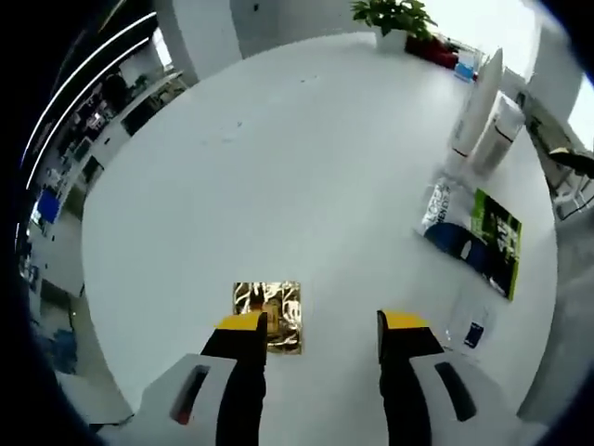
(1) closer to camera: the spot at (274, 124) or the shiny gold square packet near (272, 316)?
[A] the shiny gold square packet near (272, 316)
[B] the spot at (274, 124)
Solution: A
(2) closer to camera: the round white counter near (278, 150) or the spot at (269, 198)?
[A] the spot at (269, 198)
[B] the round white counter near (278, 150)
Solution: A
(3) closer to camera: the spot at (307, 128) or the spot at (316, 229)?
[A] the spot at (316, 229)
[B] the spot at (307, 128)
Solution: A
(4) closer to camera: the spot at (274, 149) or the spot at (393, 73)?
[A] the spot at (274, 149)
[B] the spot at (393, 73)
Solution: A
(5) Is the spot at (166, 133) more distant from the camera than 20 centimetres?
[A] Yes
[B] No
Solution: A
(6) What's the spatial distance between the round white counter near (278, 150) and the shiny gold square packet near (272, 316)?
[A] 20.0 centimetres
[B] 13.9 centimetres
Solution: A
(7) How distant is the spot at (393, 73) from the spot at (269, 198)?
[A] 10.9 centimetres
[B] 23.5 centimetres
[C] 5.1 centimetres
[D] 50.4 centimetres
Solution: D
